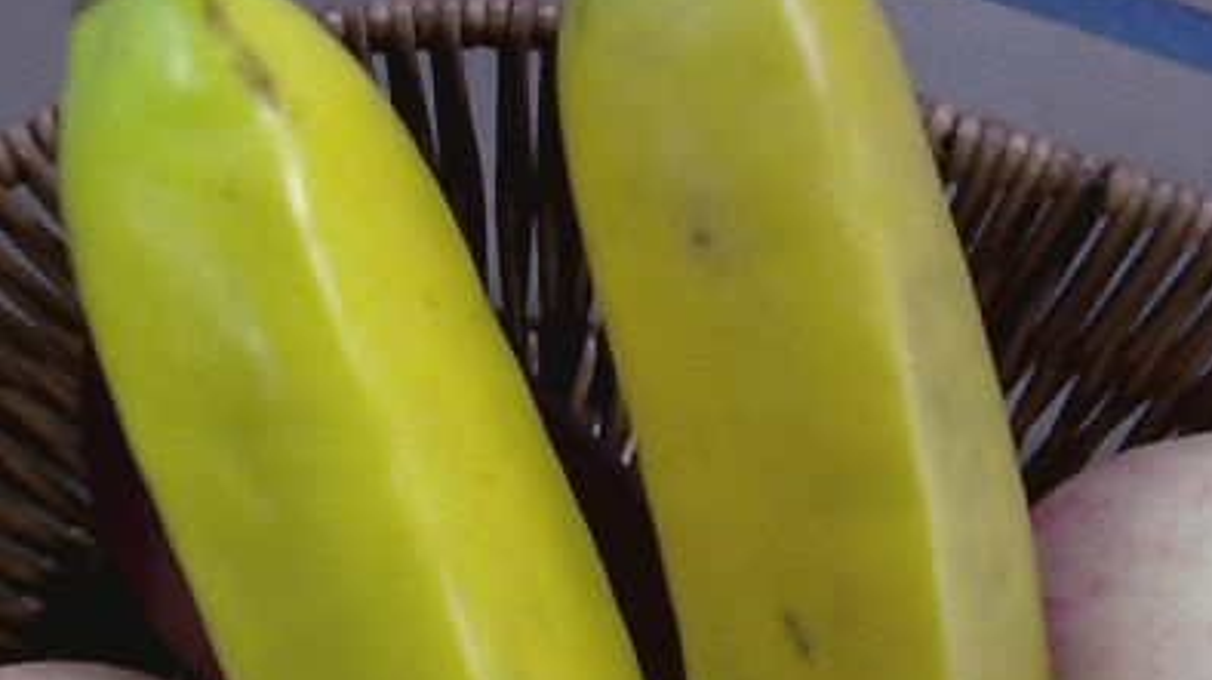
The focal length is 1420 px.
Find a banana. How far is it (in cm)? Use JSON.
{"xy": [779, 269], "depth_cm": 12.2}
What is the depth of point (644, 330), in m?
0.131
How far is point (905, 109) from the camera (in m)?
0.129
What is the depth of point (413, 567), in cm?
11.3
